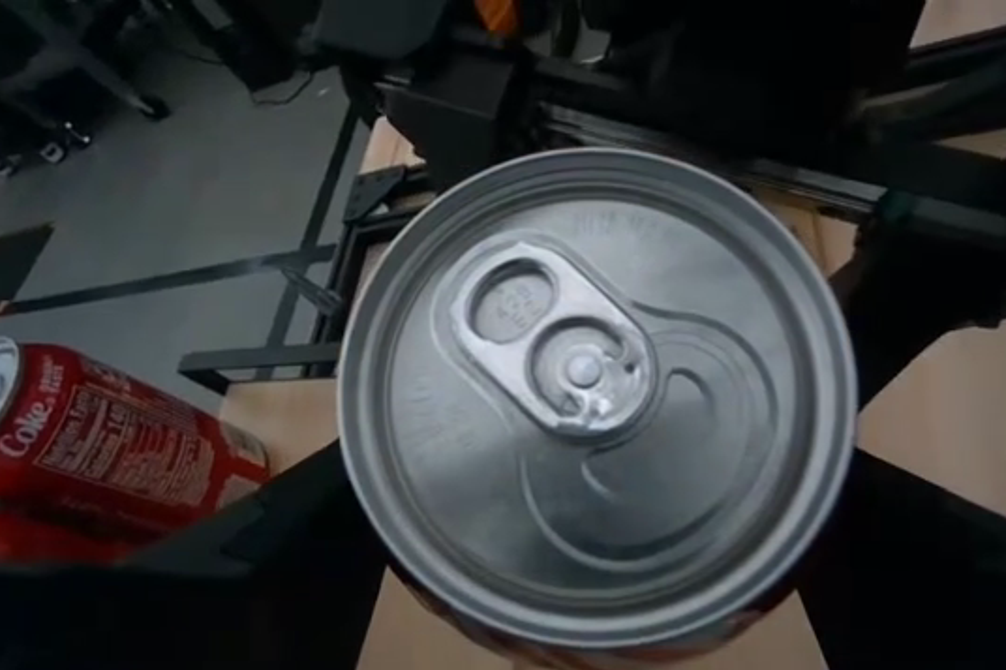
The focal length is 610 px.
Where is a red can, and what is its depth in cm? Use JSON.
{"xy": [55, 440], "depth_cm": 20.1}
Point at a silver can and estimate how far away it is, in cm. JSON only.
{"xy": [601, 402], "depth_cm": 7.4}
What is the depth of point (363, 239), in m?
0.590
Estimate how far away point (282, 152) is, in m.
2.362
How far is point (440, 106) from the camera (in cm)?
12.5
